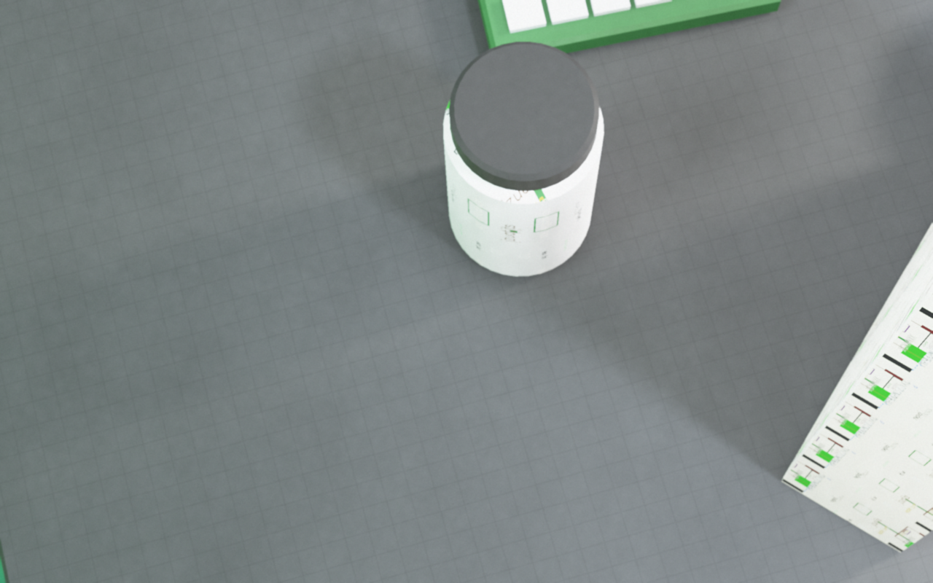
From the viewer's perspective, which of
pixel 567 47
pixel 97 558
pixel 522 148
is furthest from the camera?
pixel 567 47

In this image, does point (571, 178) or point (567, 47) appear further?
point (567, 47)

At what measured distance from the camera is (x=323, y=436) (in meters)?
0.761

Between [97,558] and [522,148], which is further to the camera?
[97,558]

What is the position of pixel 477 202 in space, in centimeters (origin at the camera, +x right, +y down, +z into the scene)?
(0.4, -3.5, 70.1)

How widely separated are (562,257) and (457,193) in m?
0.071

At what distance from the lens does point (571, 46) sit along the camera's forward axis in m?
0.802

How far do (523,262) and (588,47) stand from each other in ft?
0.371

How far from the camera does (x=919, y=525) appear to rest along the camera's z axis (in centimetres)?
69.4

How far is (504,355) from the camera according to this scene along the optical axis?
770 mm

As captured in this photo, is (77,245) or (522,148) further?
(77,245)

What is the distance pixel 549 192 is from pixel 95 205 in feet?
0.726

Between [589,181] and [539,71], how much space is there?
5.0cm

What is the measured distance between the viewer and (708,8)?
0.800m

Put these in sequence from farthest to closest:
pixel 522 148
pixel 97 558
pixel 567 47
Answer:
pixel 567 47
pixel 97 558
pixel 522 148

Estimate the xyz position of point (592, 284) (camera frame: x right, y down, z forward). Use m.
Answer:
(0.054, -0.003, 0.779)

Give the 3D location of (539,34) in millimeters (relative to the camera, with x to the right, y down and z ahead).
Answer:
(32, -113, 798)

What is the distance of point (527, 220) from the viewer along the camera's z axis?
2.311 feet

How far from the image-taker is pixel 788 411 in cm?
76.1

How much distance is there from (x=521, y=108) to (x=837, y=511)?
0.712 feet

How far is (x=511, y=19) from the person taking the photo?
2.613 feet

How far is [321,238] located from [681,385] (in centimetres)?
16.7

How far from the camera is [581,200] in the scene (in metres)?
0.713
